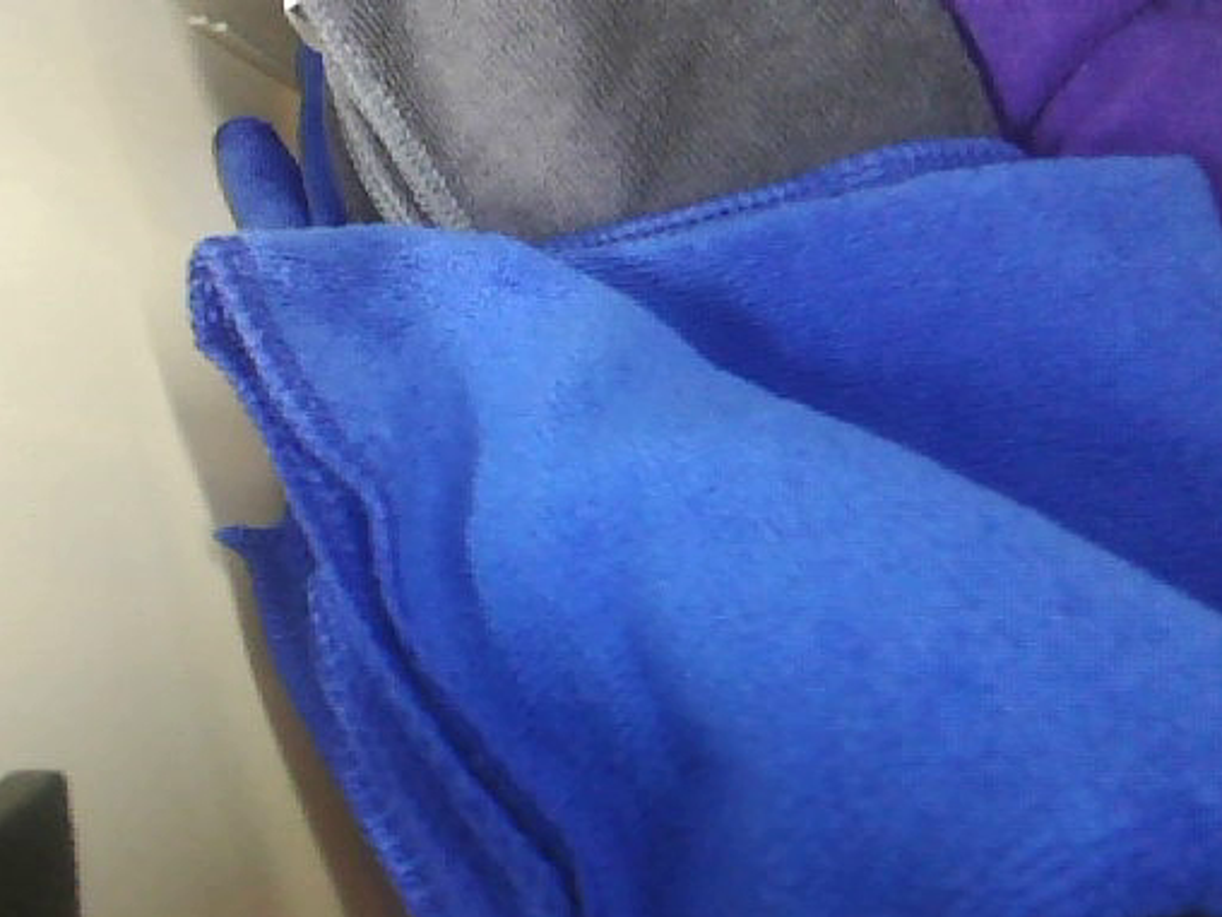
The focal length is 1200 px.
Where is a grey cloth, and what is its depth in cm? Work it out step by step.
Location: (655, 97)
Endpoints: (337, 119), (997, 119)
Apparent size = 997 - 337 = 660 px
Real size: about 10.1 cm
Distance = focal length * real size / apparent size = 1200 * 10.1 / 660 = 18.4 cm
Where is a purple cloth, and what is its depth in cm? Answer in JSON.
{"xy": [1107, 61], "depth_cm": 17.6}
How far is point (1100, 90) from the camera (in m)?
0.175
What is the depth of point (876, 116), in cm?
17.7
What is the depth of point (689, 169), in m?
0.176
